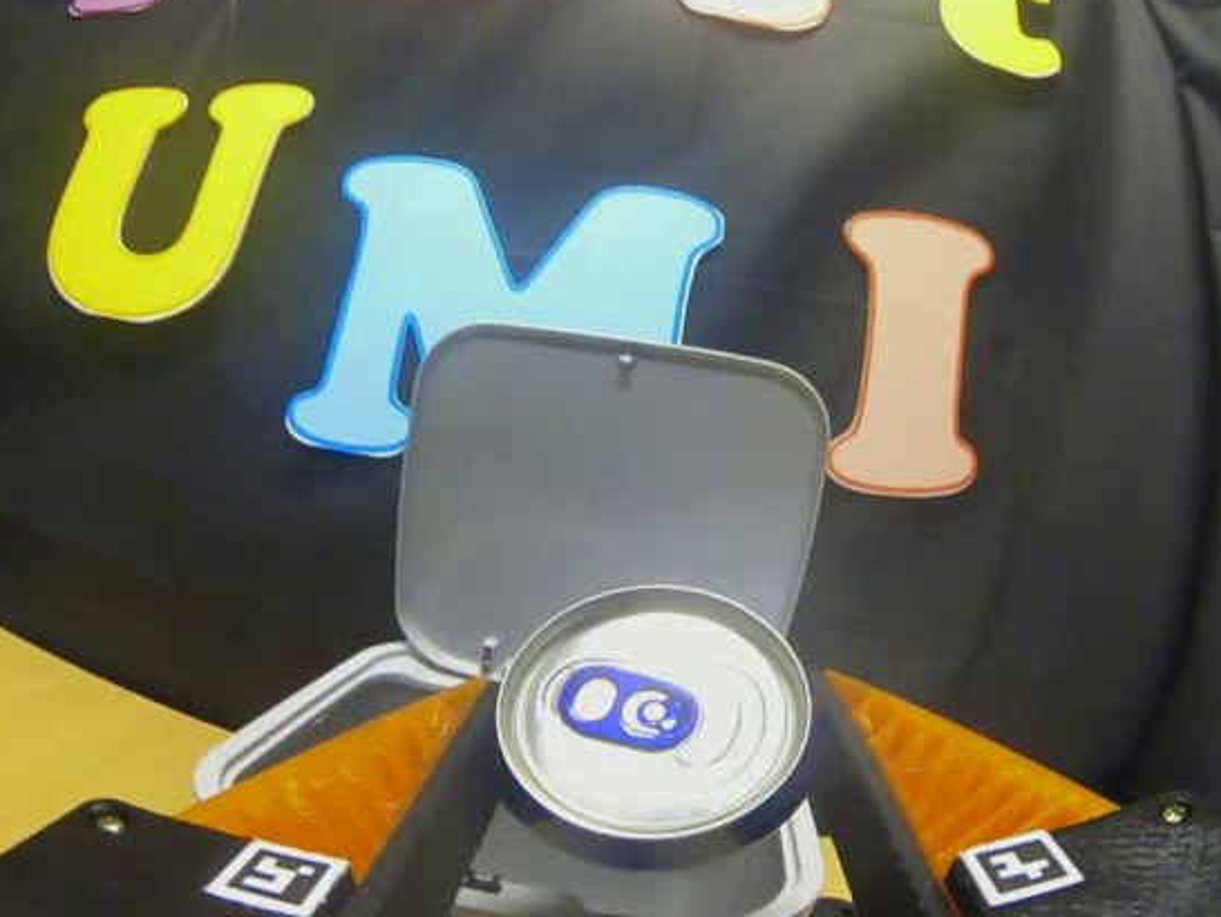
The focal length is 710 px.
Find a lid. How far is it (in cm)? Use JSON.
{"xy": [609, 455], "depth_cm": 30.9}
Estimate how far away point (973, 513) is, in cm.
59.8
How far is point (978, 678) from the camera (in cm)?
57.2
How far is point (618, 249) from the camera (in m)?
0.583
